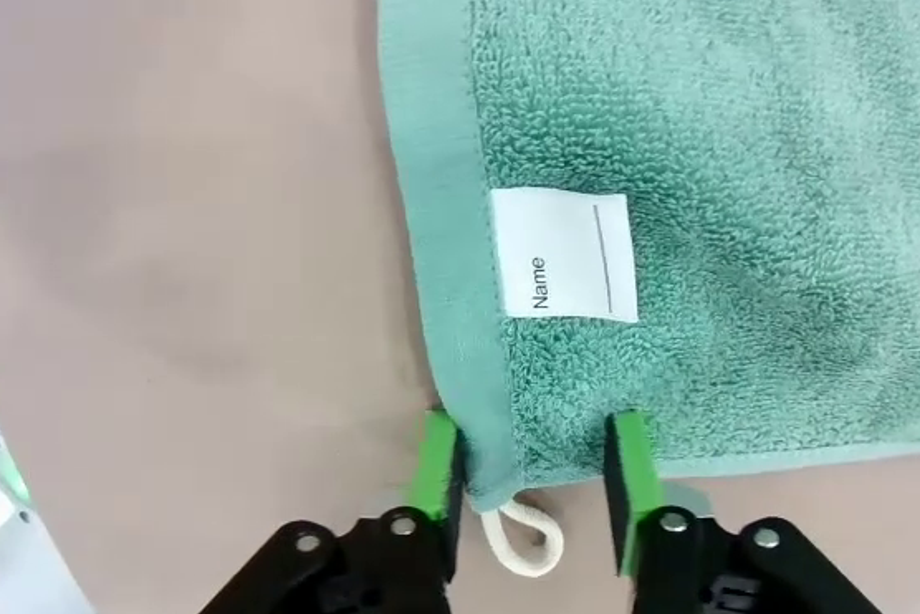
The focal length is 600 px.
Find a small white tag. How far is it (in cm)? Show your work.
Position in the image: (561, 255)
Endpoints: (497, 255), (632, 255)
Size in pixels = 632 - 497 = 135 px
Actual size ~ 2.9 cm
Distance = focal length * actual size / size in pixels = 600 * 2.9 / 135 = 12.9 cm
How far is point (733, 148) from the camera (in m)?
0.122
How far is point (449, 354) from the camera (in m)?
0.137
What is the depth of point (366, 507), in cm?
16.5
